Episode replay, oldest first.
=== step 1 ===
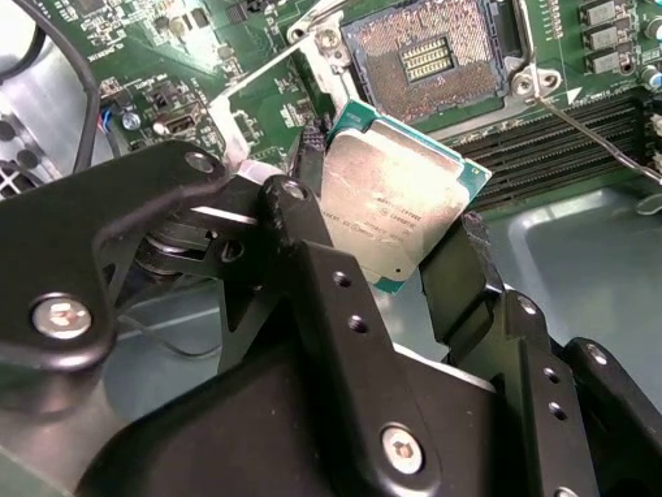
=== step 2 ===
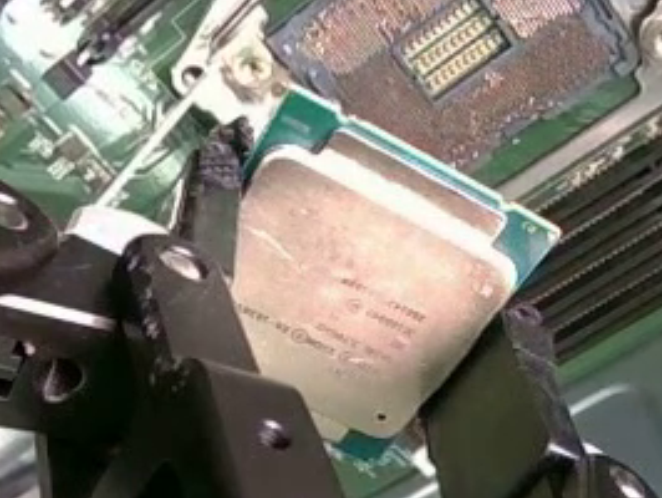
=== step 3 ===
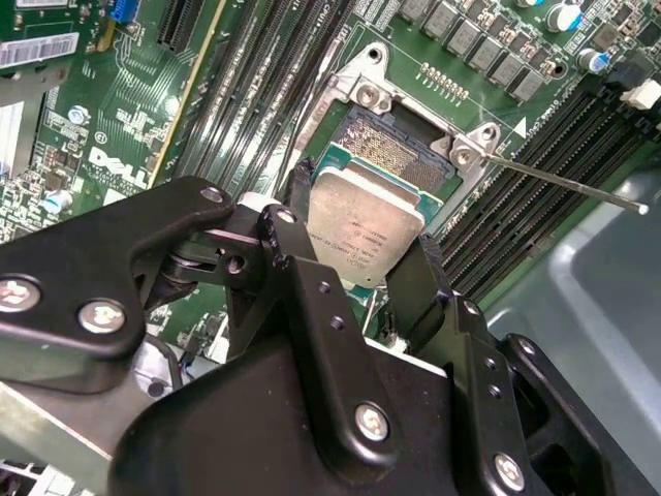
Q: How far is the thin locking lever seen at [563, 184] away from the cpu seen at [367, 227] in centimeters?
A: 6.3 cm.
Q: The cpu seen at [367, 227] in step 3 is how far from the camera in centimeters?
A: 14.5 cm.
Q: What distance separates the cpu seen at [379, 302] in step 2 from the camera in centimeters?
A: 14.6 cm.
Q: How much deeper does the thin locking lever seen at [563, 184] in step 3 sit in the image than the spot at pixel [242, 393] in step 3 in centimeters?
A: 6.0 cm.
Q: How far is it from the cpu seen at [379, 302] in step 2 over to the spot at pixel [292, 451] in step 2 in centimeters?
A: 6.0 cm.
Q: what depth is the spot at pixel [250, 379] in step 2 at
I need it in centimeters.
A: 9.5 cm.
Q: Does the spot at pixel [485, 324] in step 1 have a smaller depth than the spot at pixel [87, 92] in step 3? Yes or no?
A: Yes.
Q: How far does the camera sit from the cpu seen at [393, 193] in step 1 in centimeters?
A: 14.3 cm.
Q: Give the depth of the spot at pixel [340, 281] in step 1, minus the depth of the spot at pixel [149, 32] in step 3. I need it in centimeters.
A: -6.1 cm.
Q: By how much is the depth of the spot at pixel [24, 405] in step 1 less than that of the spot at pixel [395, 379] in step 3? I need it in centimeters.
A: 2.3 cm.
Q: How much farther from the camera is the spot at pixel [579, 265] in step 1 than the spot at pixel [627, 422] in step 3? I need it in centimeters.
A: 9.3 cm.
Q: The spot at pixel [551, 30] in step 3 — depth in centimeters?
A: 14.4 cm.
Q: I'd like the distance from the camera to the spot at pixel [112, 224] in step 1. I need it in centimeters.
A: 8.2 cm.
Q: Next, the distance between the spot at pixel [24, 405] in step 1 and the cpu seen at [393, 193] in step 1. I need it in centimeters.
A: 10.3 cm.
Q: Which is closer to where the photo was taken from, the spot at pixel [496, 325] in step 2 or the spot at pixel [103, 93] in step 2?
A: The spot at pixel [496, 325] in step 2.
